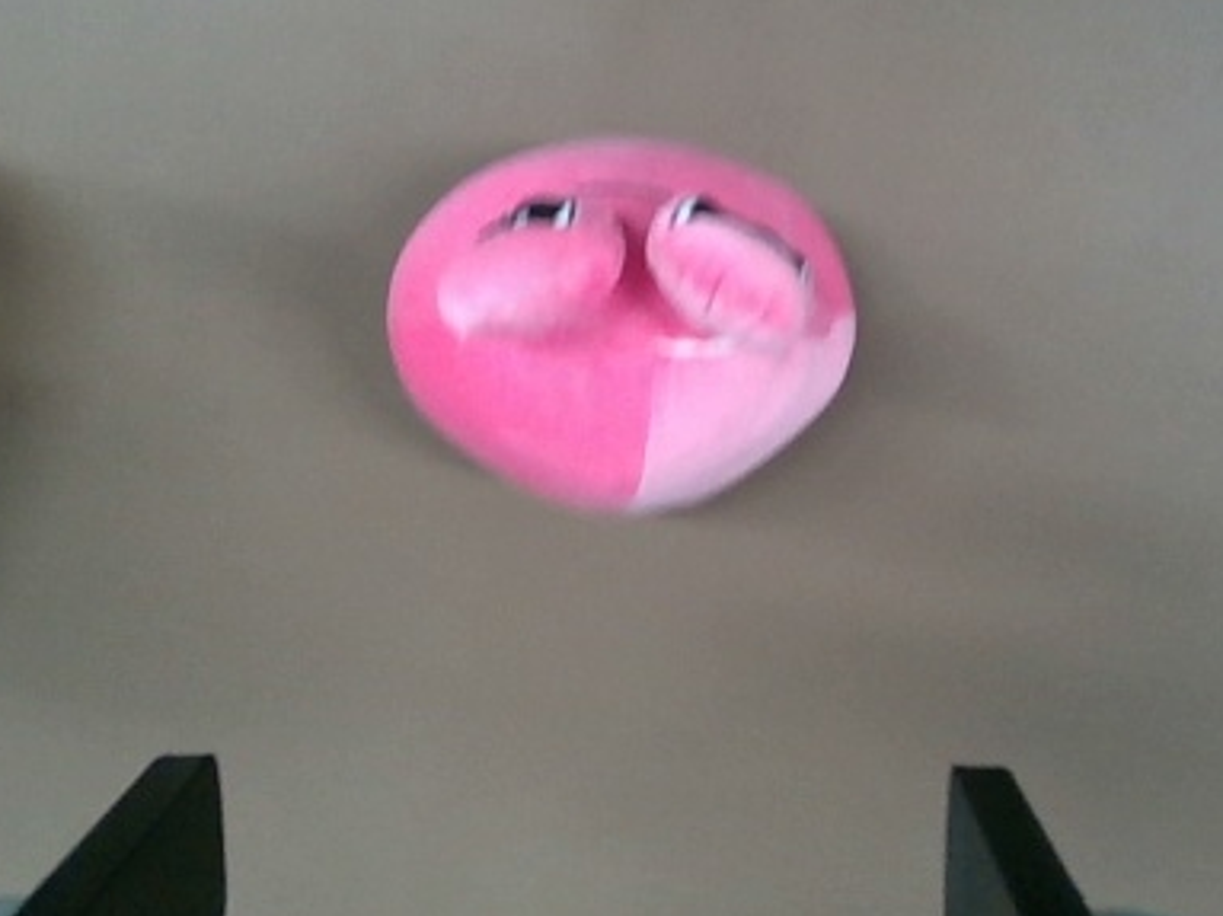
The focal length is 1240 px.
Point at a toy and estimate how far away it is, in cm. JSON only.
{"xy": [624, 362], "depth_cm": 41.6}
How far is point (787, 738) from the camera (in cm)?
60.3
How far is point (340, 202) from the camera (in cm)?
56.1
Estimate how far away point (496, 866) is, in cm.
61.9
